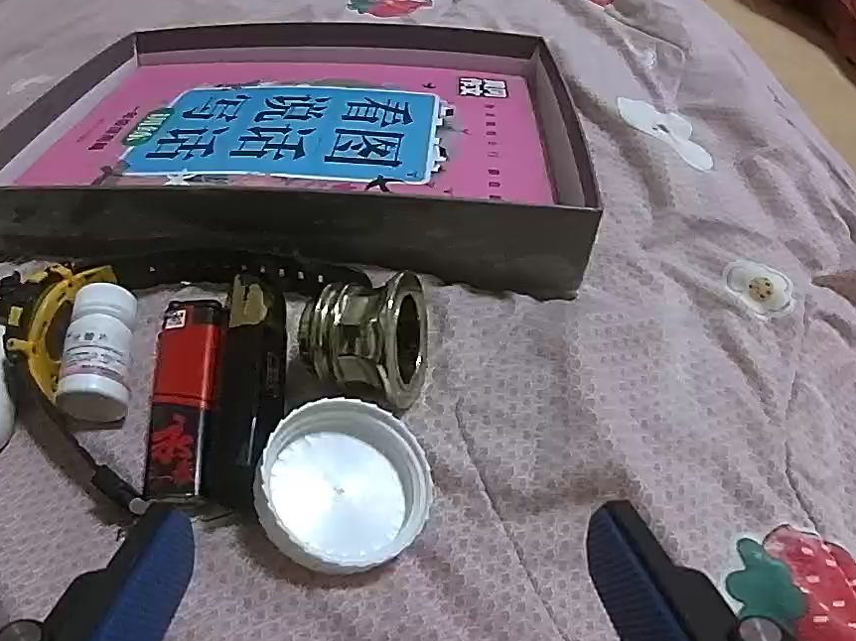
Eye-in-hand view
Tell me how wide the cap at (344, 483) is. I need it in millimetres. about 50 millimetres
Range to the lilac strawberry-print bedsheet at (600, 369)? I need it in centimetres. about 19.8 centimetres
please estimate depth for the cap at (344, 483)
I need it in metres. about 0.174 metres
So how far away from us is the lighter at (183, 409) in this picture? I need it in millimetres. about 193 millimetres
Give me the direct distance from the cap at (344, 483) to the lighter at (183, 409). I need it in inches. about 2.4 inches
